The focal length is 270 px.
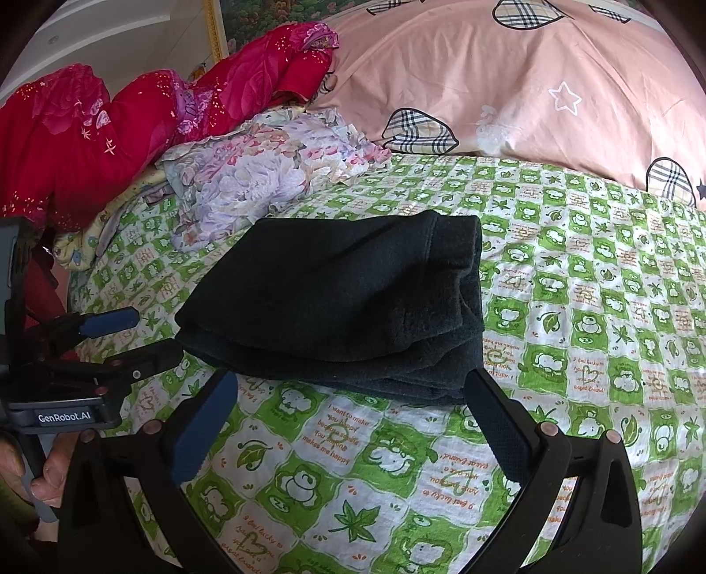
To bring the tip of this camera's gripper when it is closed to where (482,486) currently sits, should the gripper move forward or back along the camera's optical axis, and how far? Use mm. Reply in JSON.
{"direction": "back", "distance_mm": 22}

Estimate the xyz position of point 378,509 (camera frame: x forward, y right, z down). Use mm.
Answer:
(110, 15, 116)

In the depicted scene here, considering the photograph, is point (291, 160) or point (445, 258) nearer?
point (445, 258)

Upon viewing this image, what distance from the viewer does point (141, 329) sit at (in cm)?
25.8

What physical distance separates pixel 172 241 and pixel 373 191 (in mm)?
379

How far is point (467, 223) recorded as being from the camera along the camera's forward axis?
16.3cm

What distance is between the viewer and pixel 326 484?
126 millimetres

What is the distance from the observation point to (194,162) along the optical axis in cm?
40.8

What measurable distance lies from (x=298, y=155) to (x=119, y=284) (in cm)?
42.0

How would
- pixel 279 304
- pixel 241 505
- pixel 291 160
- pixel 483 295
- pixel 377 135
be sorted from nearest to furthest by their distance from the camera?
1. pixel 241 505
2. pixel 279 304
3. pixel 483 295
4. pixel 291 160
5. pixel 377 135

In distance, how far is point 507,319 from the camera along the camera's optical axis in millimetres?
199

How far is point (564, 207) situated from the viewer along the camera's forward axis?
279 mm

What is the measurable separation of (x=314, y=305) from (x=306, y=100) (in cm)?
60.0

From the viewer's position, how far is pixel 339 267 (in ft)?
0.594

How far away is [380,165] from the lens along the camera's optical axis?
0.515 meters

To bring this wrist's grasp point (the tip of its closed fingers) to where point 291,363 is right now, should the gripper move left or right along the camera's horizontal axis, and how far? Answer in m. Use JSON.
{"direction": "left", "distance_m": 0.039}

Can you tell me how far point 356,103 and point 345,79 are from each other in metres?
0.072

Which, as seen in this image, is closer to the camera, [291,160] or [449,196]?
[449,196]

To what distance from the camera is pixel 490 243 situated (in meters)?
0.279

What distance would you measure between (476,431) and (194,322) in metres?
0.214

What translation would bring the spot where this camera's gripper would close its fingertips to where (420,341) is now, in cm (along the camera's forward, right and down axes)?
(0.6, 3.5, -1.1)

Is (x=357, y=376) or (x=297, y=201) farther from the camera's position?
(x=297, y=201)

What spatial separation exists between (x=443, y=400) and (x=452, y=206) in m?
0.274

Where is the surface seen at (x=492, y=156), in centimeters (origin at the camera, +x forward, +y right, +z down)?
(39.7, 25.4, -24.4)

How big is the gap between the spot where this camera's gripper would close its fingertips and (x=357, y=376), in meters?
0.023

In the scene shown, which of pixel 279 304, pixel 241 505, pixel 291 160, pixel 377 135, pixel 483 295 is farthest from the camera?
pixel 377 135

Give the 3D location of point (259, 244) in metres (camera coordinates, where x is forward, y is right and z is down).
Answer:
(0.240, -0.085, -0.044)
